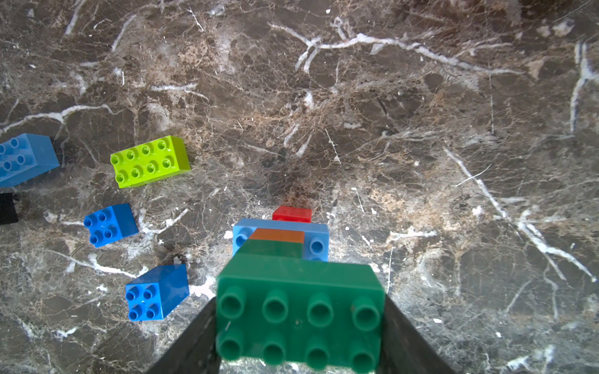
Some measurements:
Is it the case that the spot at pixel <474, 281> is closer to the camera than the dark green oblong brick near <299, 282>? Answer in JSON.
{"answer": false}

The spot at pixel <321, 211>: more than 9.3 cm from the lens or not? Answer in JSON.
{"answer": true}

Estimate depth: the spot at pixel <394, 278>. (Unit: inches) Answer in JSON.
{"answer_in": 8.0}

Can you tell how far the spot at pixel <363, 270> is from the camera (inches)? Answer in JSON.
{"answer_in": 3.6}

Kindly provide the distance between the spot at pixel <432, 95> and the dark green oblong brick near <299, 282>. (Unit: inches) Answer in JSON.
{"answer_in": 7.9}

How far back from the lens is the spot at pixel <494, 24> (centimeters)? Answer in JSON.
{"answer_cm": 18.5}

